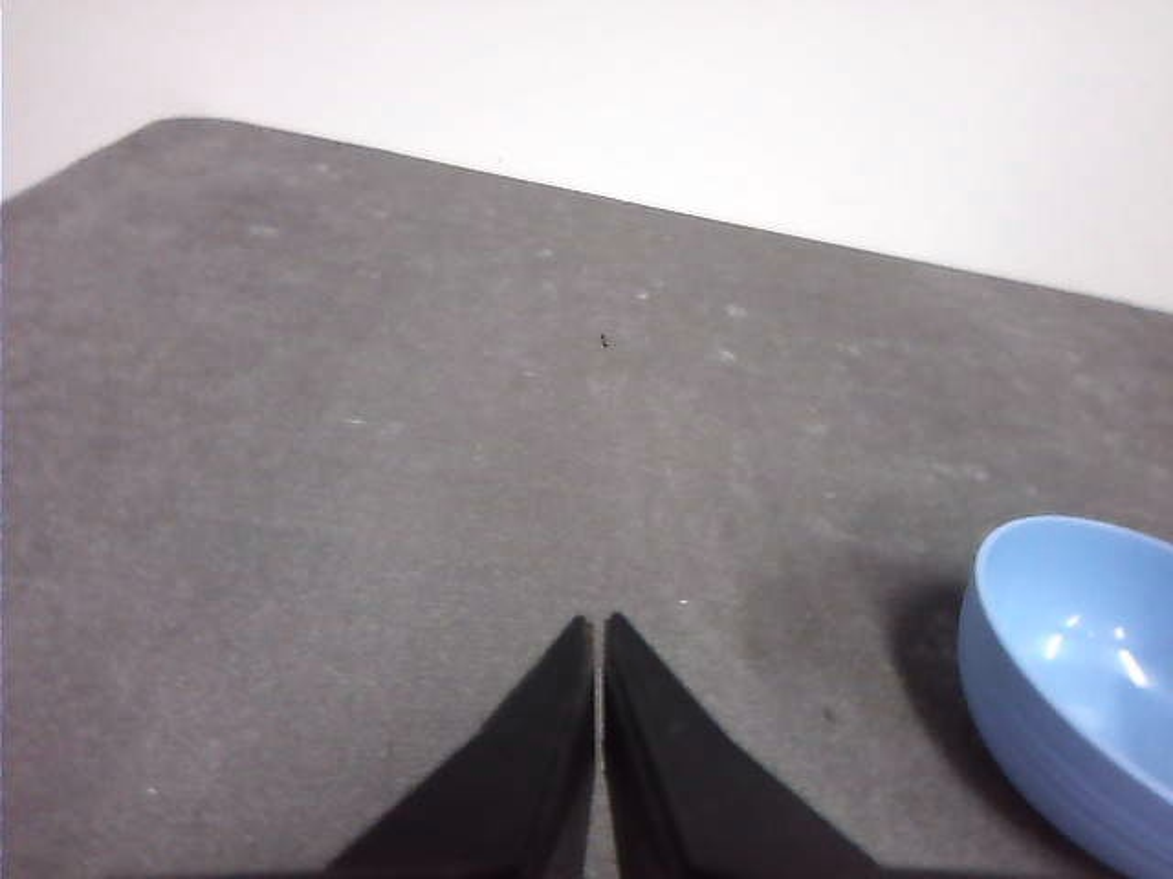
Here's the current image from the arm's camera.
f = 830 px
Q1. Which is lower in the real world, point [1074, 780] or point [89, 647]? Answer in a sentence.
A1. The one that's lower is point [89, 647].

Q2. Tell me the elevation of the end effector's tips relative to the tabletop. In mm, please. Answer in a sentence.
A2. The tool tip's height over the tabletop is 118 mm.

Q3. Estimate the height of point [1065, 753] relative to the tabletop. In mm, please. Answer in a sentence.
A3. Measured up from the tabletop, point [1065, 753] is at 46 mm.

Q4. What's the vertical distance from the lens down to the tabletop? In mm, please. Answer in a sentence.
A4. The lens's height over the tabletop is 208 mm.

